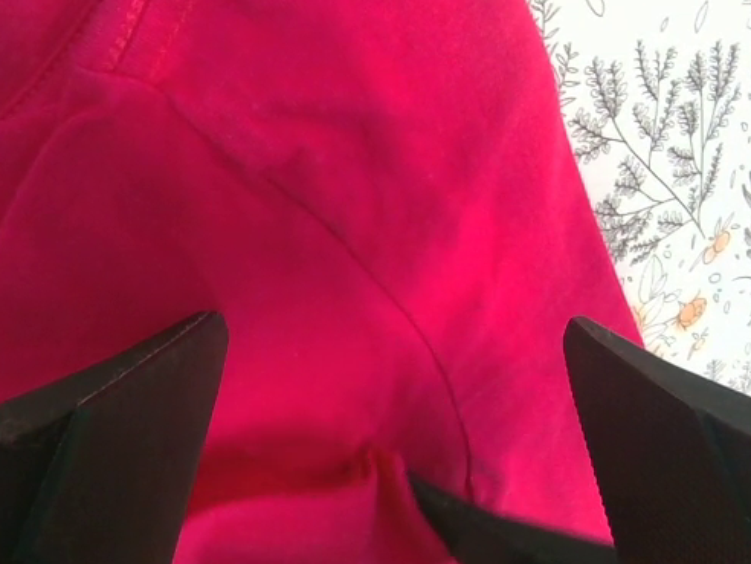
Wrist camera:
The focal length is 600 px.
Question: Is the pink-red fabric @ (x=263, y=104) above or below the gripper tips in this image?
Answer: Above.

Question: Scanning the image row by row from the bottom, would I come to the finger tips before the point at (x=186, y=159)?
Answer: Yep.

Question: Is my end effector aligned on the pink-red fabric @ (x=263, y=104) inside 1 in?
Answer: Nope.

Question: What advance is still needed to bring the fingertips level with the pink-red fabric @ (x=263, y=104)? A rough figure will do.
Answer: 3 cm.

